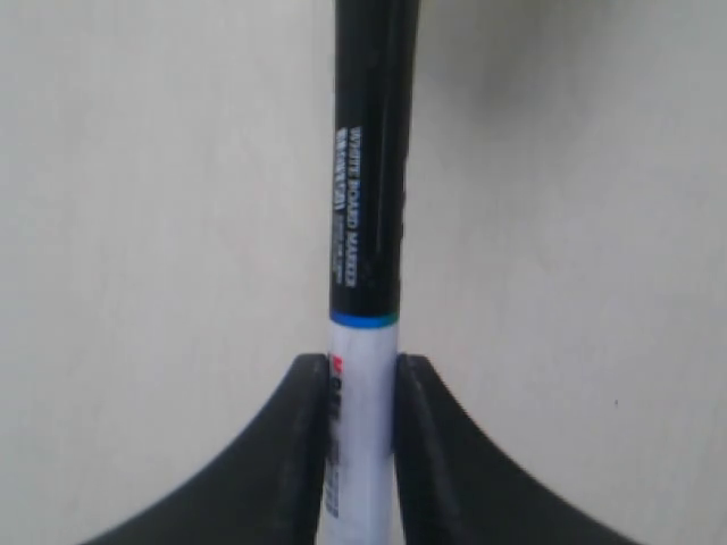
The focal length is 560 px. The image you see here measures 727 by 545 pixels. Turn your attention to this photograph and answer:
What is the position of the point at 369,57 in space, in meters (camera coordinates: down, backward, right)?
(-0.031, -0.092, 0.001)

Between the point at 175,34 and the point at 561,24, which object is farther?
the point at 175,34

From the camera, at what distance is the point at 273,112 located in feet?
0.562

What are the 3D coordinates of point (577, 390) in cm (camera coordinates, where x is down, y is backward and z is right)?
(4.1, -16.2, 6.2)

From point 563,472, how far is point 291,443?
120 millimetres

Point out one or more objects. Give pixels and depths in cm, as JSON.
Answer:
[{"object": "marker", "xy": [369, 170], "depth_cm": 9.5}]

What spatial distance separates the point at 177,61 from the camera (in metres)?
0.178

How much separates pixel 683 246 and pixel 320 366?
0.332ft

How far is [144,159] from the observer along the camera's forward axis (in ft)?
0.622

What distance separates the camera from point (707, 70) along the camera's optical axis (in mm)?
135

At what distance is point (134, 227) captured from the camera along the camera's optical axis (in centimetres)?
19.7

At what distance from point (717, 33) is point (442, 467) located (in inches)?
4.80

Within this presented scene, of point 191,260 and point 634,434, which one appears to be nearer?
point 634,434

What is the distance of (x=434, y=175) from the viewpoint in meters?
0.160

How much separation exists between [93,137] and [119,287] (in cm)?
5.4

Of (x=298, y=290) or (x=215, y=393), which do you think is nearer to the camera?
(x=298, y=290)

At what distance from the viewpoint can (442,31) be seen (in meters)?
0.151

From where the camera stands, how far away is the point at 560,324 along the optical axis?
6.28 inches
